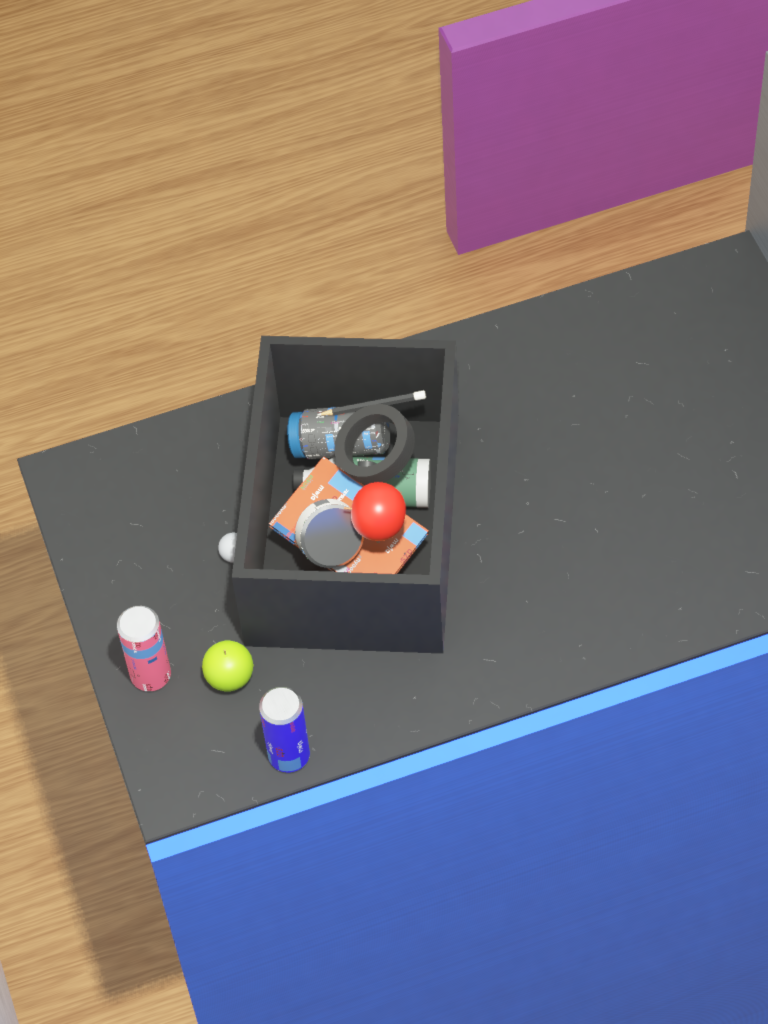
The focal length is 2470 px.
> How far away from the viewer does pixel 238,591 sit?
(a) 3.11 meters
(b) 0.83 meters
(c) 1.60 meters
a
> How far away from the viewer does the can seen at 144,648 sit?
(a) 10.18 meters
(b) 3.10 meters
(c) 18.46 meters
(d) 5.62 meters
b
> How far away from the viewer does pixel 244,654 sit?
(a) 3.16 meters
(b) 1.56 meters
a
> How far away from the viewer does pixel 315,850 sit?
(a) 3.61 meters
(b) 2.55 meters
b
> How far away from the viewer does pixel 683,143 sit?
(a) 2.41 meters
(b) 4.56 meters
b
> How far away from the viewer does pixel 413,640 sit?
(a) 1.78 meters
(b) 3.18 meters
b
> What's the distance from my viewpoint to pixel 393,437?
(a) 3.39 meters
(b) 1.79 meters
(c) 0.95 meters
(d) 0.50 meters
a
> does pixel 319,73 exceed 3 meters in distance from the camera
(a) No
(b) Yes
b
